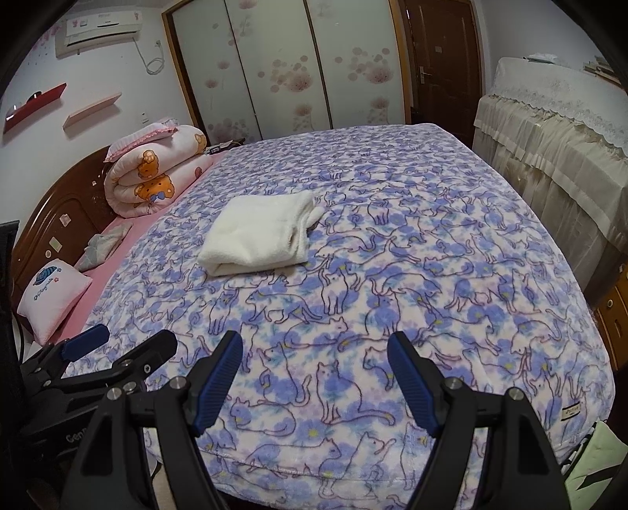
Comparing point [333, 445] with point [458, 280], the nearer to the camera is point [333, 445].
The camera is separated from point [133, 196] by 103.3 cm.
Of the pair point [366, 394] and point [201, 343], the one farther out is point [201, 343].
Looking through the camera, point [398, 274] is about 47.7 cm away.
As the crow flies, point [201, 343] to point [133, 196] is 114.3 cm.
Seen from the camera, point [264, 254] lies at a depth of 51.7 cm.
